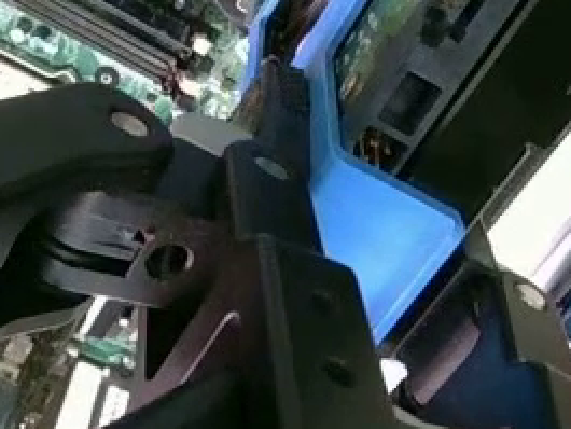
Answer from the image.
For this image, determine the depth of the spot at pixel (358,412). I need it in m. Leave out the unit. 0.078
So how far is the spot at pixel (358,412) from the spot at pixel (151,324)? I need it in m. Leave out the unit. 0.039
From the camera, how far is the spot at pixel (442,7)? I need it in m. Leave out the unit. 0.127
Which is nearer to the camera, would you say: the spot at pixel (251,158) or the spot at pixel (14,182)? spot at pixel (14,182)
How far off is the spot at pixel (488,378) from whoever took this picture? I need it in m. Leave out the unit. 0.110
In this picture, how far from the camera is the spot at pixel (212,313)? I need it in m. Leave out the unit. 0.098
